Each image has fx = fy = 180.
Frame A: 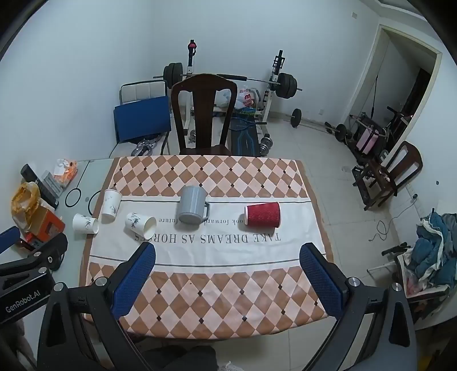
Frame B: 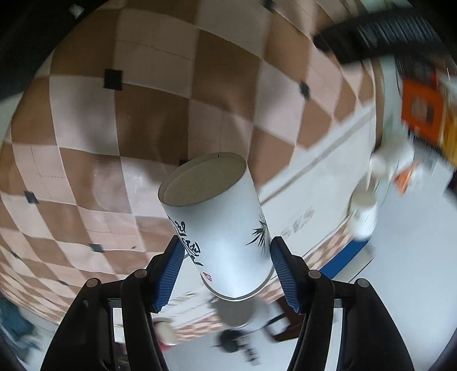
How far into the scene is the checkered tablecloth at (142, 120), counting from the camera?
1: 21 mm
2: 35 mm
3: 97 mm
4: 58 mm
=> 3
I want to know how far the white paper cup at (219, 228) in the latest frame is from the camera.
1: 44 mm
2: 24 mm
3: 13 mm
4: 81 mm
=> 4
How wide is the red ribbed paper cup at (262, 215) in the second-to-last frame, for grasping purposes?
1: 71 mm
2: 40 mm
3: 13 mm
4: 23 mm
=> 1
